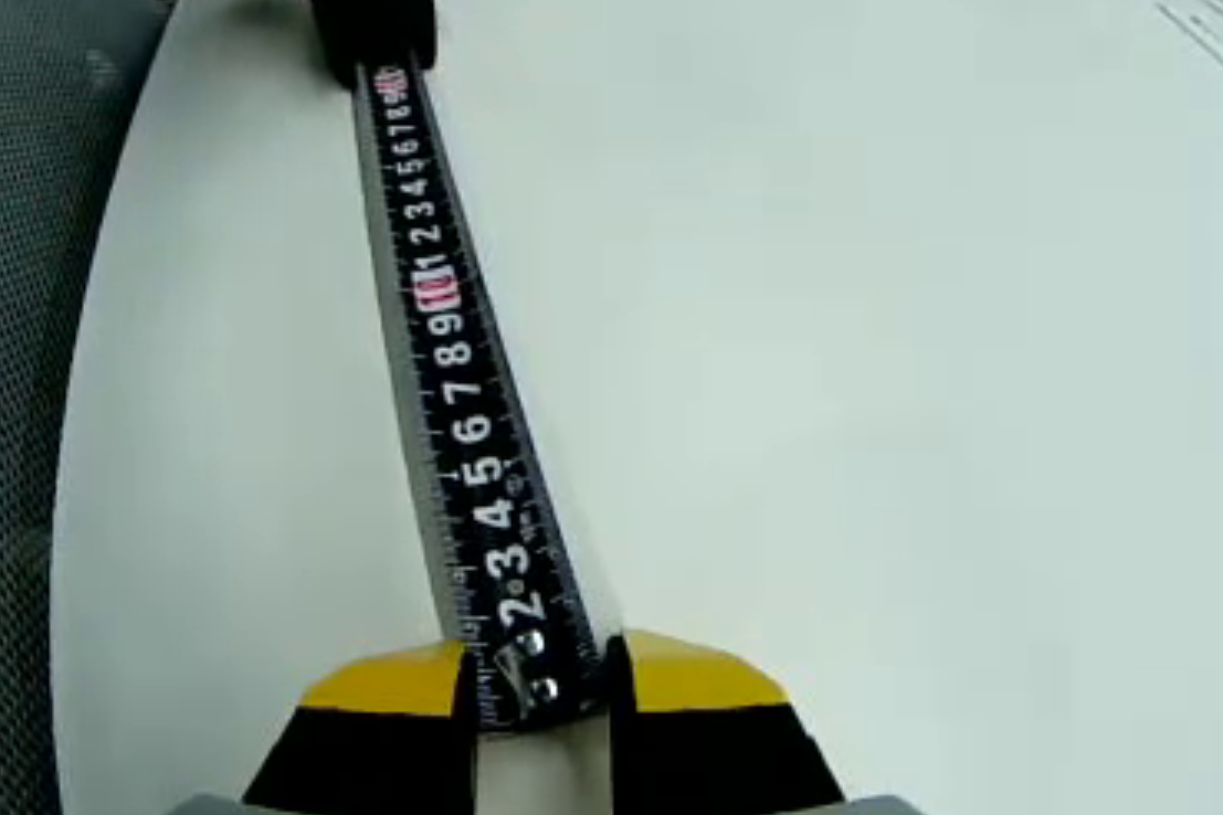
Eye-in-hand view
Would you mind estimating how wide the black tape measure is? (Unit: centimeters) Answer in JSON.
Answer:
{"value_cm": 2.6}
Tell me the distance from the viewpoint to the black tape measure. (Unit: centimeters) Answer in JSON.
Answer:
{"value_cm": 13.5}
